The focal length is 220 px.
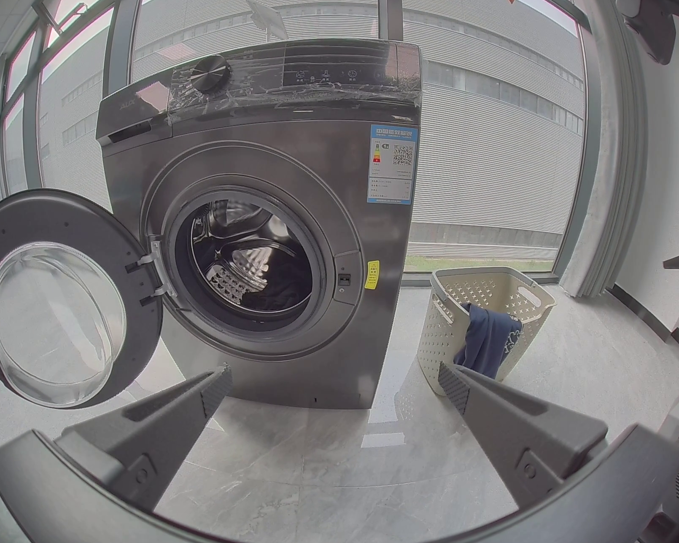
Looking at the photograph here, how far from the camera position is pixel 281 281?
57.7 cm

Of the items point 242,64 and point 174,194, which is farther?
point 174,194

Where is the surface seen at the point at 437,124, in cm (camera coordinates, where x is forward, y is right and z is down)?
(88.6, 49.0, -70.9)

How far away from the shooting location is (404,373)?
2.371 ft

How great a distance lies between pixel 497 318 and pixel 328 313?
15.08 inches

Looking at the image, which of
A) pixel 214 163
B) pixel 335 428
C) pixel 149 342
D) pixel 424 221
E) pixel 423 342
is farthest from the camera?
pixel 424 221

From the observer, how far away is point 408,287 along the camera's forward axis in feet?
4.01

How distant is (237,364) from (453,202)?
1.20m

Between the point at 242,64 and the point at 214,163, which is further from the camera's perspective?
the point at 214,163

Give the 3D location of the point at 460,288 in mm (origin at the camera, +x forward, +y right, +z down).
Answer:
(701, 415, 61)

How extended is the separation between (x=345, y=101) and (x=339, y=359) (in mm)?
476

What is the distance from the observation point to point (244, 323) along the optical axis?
1.535 ft

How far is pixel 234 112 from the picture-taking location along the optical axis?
238 mm

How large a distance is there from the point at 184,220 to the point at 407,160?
15.02 inches

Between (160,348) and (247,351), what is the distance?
0.58 meters

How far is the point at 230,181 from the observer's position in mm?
299

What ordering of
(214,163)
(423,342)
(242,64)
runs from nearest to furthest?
(242,64) → (214,163) → (423,342)

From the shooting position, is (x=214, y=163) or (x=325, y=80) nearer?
(x=325, y=80)

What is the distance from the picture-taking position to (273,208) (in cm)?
31.4

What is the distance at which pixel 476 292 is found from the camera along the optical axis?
0.72 metres

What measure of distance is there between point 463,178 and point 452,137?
0.735 ft

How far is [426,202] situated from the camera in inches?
42.25

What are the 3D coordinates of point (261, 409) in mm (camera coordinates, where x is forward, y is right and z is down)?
(582, -231, 422)
